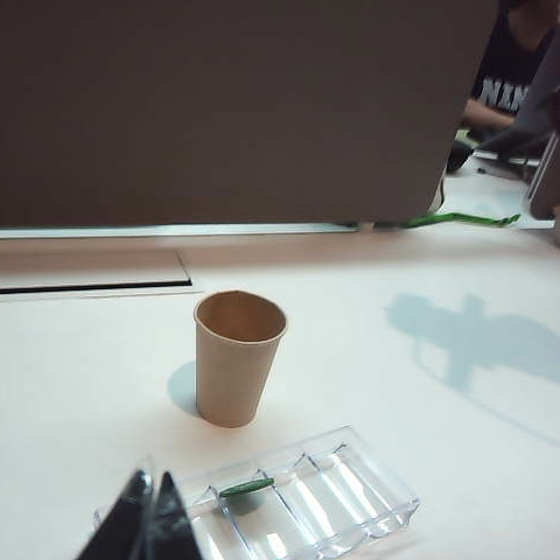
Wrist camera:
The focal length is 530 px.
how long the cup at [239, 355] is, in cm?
It measures roughly 11.0 centimeters.
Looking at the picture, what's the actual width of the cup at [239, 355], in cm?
That'd be about 5.9 centimeters.
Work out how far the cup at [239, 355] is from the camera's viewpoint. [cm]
That's 38.1 centimeters.
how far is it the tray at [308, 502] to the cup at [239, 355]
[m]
They're about 0.112 meters apart.
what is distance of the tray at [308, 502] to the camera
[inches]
Estimated at 14.6 inches.
